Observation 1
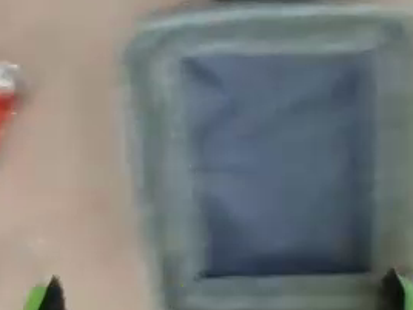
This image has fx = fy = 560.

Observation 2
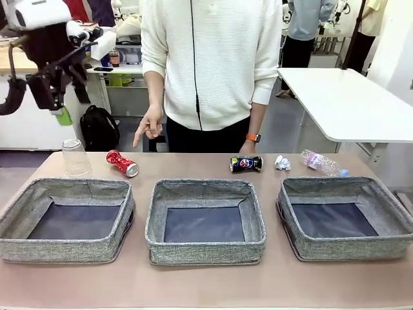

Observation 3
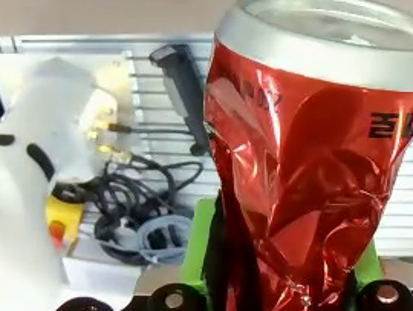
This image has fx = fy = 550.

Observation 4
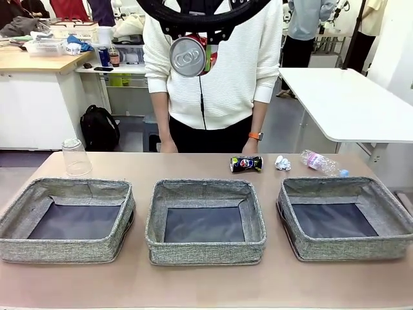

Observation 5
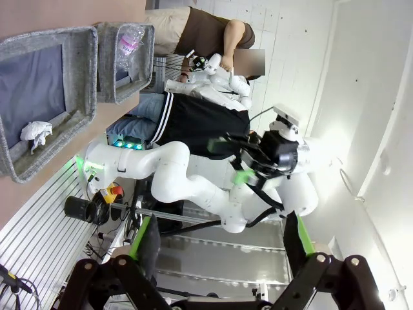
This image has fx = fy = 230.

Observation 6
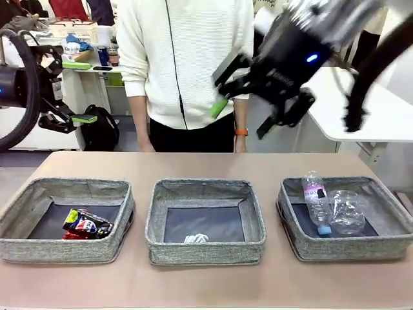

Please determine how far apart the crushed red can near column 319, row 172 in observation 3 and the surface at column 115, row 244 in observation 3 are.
99 centimetres

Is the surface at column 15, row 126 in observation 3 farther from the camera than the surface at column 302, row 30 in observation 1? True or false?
True

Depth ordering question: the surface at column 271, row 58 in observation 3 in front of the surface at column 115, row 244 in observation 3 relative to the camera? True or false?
True

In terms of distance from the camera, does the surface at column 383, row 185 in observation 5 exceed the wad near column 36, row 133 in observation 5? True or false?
True

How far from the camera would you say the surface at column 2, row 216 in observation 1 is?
52 centimetres

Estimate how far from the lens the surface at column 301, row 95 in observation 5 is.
311 centimetres

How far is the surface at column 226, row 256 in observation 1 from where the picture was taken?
51 centimetres

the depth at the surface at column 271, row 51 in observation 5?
289 centimetres

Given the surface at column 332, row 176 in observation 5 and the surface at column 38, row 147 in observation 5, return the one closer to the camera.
The surface at column 38, row 147 in observation 5

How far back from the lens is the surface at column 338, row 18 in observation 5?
238 centimetres

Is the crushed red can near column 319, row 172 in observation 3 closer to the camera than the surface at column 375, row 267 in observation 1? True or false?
True

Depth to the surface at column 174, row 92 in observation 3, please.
80 centimetres

